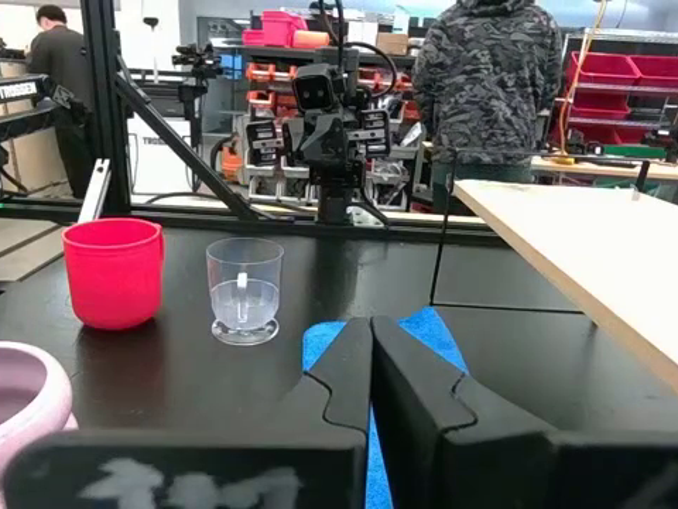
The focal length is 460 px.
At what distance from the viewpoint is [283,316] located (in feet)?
1.60

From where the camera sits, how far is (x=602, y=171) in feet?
7.36

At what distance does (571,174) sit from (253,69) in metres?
1.72

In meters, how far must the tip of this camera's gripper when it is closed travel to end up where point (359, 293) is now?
0.45

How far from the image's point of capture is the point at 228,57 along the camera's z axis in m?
3.36

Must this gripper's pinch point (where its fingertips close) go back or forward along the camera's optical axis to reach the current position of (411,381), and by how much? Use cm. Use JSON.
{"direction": "back", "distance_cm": 3.8}

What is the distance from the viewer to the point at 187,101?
10.876 feet

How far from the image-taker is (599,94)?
3.73 metres

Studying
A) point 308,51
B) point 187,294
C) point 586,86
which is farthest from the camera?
point 586,86

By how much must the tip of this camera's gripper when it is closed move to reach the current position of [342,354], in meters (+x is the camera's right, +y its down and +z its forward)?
(-0.006, -0.001, -0.028)

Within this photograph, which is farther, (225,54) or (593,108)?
(593,108)

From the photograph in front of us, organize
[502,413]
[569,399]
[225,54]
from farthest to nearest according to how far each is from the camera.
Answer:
[225,54], [569,399], [502,413]

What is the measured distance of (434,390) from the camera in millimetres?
68

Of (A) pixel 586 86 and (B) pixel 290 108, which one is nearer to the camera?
(B) pixel 290 108

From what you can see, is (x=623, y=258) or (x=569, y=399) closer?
(x=623, y=258)

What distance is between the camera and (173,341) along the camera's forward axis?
424 millimetres

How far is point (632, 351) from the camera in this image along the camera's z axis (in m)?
0.20

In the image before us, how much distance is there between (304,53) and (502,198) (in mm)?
2032

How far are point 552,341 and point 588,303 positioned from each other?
274 millimetres

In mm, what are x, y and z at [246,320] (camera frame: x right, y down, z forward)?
(-88, 62, 430)

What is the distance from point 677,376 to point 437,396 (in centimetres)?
15.4

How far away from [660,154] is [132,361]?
10.293ft

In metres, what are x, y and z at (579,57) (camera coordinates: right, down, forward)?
(1.893, -1.553, 3.650)

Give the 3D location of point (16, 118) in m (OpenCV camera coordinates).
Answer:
(-0.544, -0.230, 0.745)

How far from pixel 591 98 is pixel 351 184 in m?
3.79

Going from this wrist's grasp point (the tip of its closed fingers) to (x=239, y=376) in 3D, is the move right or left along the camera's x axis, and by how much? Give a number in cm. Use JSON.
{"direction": "left", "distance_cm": 9.1}

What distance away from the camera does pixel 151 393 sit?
353mm
